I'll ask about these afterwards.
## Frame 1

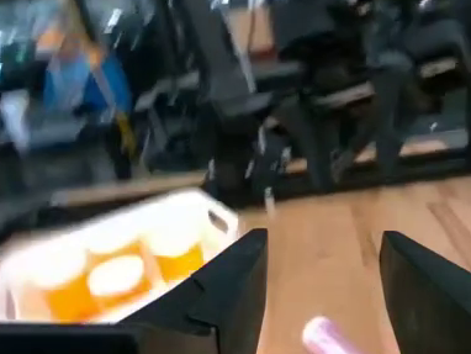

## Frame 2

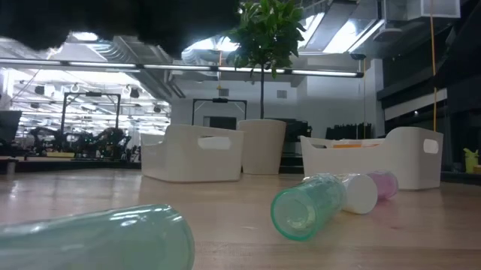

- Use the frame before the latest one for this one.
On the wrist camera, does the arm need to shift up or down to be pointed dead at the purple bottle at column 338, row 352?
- Down
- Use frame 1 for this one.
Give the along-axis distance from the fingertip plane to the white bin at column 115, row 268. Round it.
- ~20 cm
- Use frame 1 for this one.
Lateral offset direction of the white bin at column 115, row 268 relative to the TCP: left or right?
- Left
